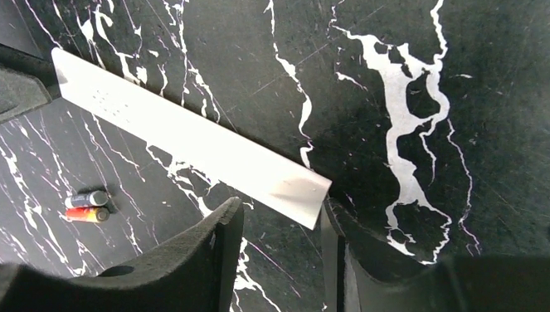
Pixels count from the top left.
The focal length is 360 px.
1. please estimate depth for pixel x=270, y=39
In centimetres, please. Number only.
12.7
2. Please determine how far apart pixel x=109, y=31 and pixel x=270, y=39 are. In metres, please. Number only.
0.084
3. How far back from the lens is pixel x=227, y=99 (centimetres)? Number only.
15.1
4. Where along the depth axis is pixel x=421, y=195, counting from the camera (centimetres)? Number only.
12.6
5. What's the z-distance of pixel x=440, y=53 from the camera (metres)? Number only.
0.101
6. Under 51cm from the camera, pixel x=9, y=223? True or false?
true
